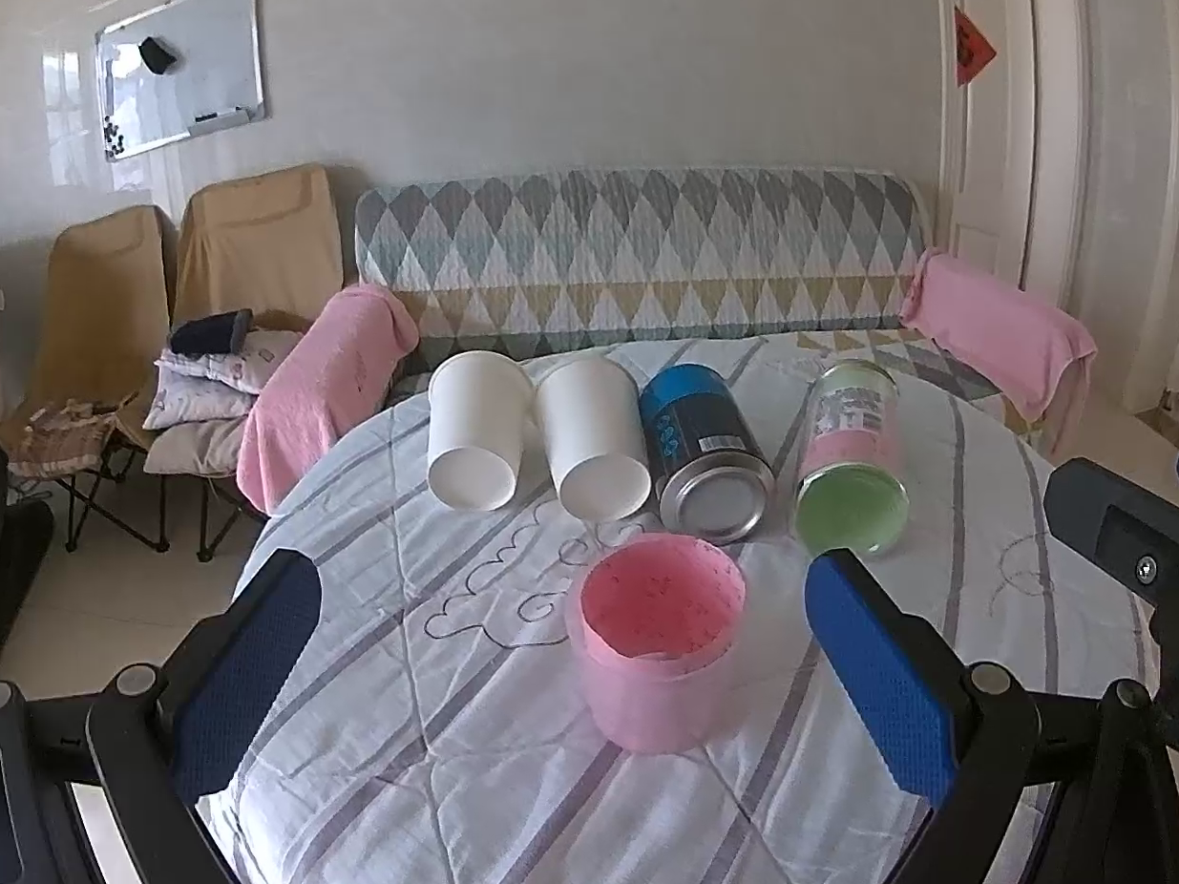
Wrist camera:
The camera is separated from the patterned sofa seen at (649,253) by 137.9 centimeters.
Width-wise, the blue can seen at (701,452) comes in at 5.7 centimeters.
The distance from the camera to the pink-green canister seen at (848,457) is 26.5 centimeters.
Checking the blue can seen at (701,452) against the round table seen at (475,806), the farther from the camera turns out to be the blue can.
